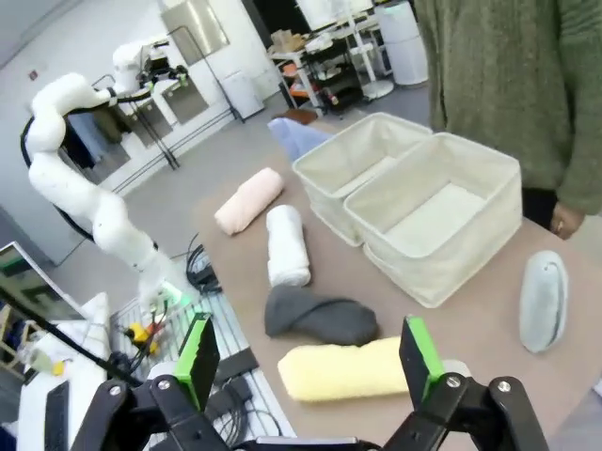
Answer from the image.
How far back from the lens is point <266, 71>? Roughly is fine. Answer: Approximately 167 in
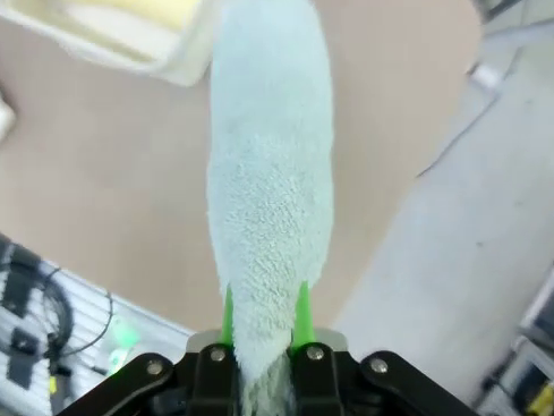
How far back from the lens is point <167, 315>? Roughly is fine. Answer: Approximately 22 in
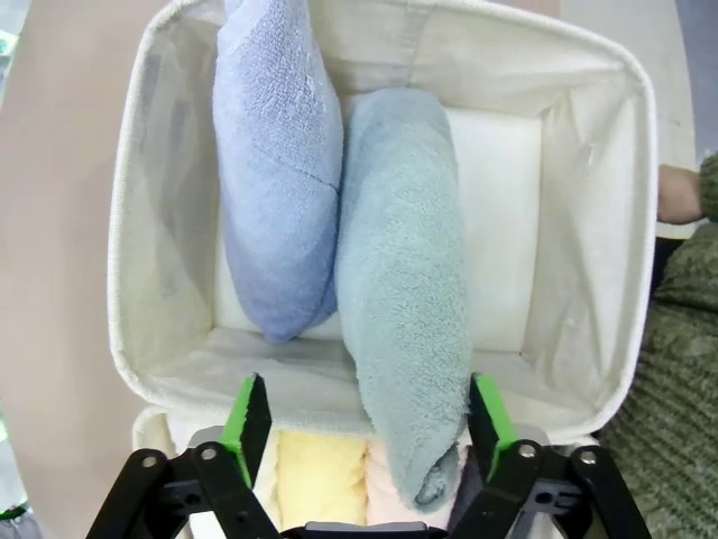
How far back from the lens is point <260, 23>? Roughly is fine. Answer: Approximately 5 in
